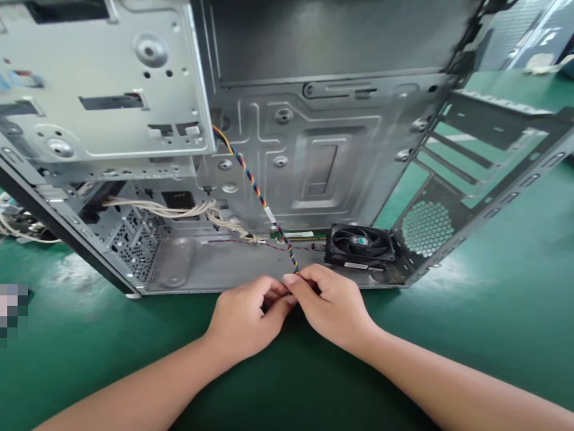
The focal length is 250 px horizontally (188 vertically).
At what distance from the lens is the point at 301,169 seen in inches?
14.48

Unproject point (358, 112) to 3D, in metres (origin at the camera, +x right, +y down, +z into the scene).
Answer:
(0.072, -0.145, 0.323)

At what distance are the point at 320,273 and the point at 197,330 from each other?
0.615 ft

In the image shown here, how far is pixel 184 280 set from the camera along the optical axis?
35.4 cm

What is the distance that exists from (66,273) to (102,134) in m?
0.378

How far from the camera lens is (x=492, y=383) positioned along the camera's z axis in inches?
8.94

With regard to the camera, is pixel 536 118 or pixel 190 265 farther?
pixel 190 265

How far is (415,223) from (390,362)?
0.736 ft

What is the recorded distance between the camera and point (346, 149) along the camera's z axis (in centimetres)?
35.9

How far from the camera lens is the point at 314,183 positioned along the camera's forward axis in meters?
0.396

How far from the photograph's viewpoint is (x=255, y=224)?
0.444 m

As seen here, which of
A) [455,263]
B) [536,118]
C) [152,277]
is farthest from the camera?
[455,263]

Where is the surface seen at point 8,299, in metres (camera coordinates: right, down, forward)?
(-0.426, 0.165, 0.291)

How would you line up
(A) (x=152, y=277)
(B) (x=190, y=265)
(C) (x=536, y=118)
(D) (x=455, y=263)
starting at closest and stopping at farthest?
(C) (x=536, y=118)
(A) (x=152, y=277)
(B) (x=190, y=265)
(D) (x=455, y=263)

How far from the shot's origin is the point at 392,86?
1.016 ft

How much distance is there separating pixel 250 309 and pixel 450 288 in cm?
30.7

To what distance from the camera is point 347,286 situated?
0.880 feet

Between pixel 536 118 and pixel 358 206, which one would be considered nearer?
pixel 536 118

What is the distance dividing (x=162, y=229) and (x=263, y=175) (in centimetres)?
21.7

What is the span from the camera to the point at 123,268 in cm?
26.1

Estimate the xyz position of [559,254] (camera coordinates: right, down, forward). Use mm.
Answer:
(414, 88, 472)

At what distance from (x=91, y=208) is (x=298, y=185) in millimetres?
270

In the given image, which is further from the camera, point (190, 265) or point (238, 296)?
point (190, 265)
